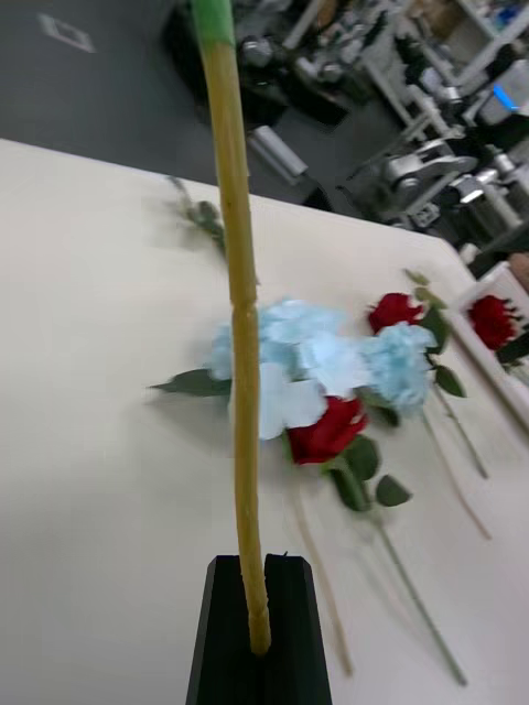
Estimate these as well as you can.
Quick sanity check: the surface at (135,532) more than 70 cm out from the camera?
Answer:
no
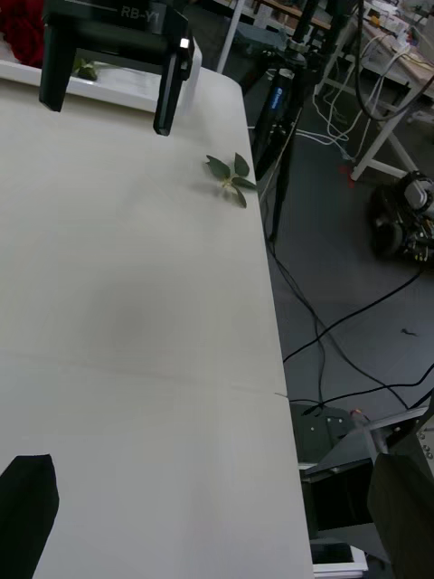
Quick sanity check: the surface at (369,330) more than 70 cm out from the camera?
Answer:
yes
